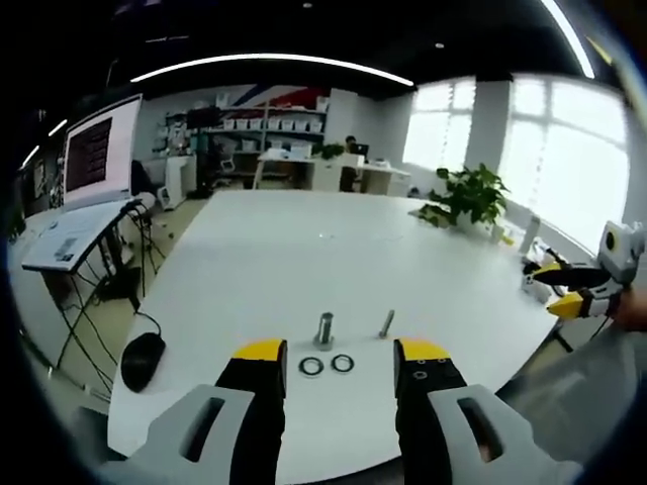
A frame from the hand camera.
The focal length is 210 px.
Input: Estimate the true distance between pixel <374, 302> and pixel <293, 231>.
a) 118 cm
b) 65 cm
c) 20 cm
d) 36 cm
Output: d)
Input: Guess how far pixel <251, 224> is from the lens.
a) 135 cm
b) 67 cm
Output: b)
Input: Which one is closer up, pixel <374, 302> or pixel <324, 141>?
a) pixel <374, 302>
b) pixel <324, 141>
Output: a)
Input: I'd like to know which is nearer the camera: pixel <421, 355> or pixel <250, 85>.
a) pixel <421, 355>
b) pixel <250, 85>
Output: a)
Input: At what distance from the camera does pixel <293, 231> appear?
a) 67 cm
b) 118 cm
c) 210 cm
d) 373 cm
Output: a)
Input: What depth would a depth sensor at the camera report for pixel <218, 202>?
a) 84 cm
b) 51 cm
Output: a)
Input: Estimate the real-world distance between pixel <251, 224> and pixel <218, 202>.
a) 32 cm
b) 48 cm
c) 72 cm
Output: a)
